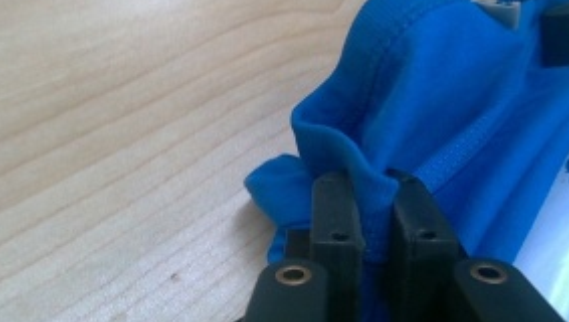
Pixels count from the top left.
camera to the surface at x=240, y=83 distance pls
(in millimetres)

169mm.

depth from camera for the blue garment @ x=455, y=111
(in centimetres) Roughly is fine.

11cm.

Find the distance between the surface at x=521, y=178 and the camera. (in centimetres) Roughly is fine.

10cm.

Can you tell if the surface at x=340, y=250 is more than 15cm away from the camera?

No.

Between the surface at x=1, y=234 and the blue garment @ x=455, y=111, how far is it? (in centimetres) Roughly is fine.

13cm.

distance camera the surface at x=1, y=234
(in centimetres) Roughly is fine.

12cm.

